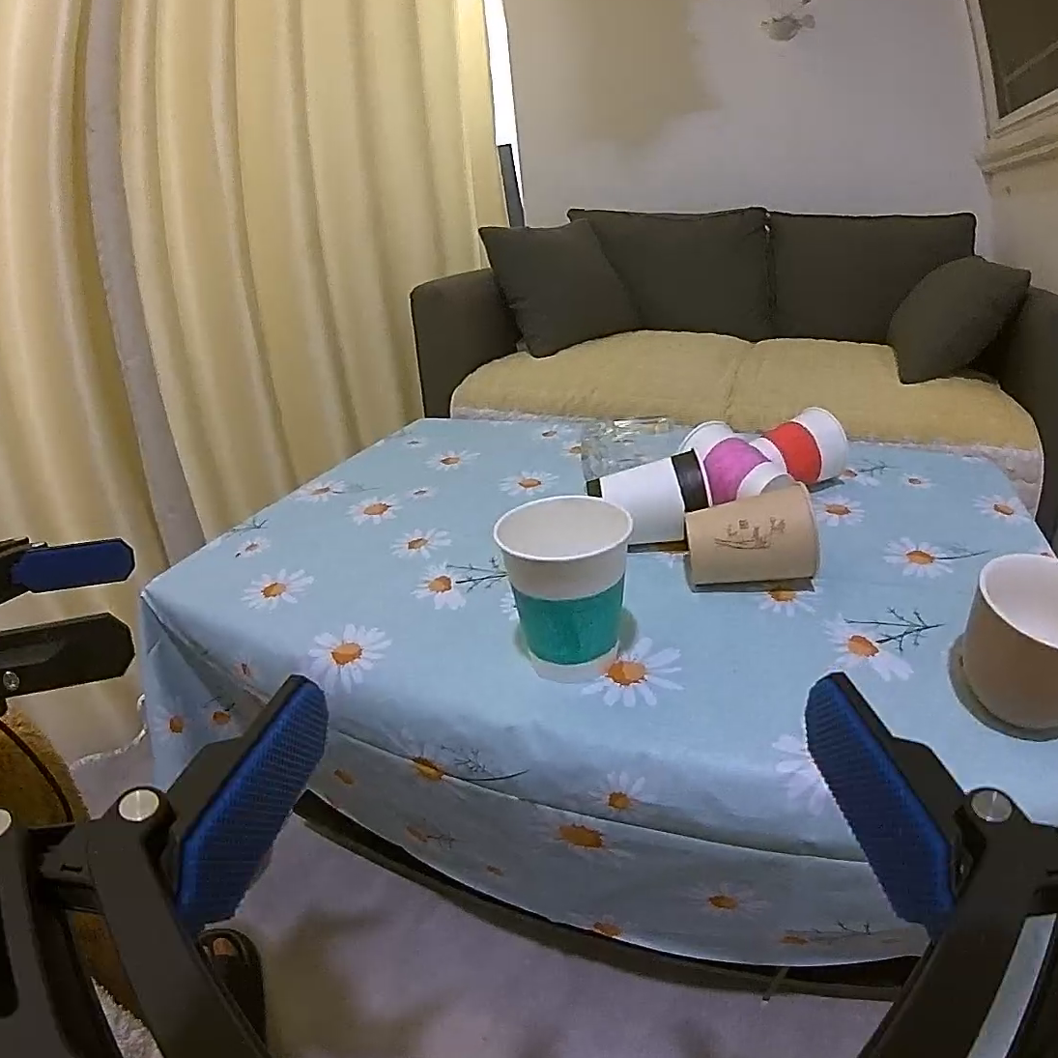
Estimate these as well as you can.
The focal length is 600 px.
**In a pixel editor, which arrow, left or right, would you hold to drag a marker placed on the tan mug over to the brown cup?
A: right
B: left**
B: left

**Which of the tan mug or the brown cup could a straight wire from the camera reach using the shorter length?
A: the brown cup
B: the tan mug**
B: the tan mug

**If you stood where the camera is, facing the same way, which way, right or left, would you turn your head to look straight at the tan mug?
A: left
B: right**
B: right

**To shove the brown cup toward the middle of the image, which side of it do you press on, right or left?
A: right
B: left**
A: right

